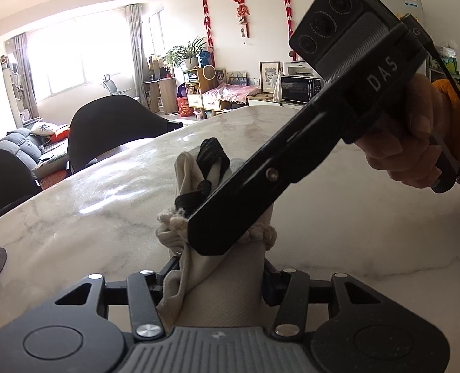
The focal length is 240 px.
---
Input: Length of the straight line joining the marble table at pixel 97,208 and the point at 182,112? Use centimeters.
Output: 389.2
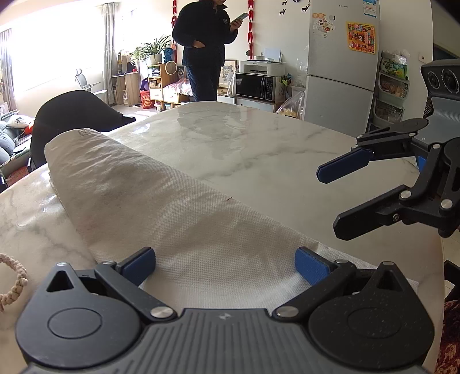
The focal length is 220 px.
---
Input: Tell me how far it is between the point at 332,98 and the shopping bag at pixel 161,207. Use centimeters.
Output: 164.4
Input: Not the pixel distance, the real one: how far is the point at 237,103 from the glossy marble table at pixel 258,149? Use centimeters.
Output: 213.2
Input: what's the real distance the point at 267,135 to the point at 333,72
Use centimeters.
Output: 139.5
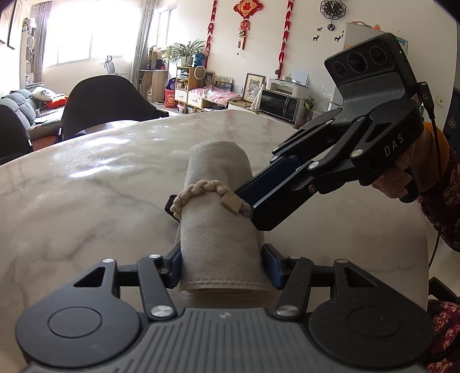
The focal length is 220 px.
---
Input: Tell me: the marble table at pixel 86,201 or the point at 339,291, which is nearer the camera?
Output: point at 339,291
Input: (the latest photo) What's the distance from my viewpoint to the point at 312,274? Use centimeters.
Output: 8.8
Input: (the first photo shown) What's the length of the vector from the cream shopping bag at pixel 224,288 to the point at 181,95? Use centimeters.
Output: 412.8
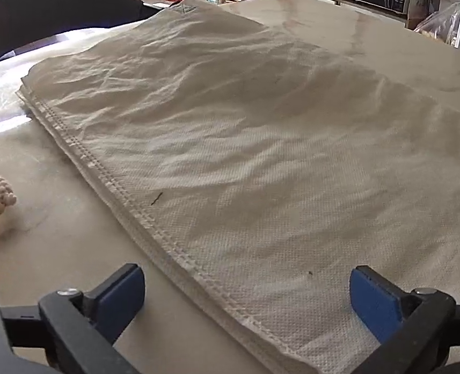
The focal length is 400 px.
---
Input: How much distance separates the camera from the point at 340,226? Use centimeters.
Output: 18.4
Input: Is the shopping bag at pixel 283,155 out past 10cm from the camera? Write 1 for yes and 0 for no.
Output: 1
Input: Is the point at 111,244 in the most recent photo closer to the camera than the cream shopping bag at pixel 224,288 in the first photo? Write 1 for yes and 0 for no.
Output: 0
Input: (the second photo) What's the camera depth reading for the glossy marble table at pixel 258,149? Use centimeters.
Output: 31.0
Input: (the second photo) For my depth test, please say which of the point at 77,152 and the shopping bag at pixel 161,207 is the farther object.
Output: point at 77,152
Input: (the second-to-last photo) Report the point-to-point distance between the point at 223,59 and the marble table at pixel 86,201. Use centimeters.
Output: 328.4
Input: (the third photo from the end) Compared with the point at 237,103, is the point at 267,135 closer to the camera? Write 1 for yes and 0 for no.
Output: 1
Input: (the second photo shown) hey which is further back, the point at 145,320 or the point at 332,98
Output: point at 332,98
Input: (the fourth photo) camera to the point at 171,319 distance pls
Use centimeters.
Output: 15.0
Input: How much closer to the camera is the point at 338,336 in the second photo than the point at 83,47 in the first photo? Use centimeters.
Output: 341.8
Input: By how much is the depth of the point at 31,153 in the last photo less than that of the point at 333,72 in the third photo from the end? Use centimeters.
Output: 98.3
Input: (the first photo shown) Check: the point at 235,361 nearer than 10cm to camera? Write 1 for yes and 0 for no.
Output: 1
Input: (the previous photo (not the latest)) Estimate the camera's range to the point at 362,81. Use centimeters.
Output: 12.8
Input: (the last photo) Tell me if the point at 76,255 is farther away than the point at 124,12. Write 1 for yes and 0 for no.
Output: 0
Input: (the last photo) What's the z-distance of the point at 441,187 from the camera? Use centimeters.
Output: 20.8
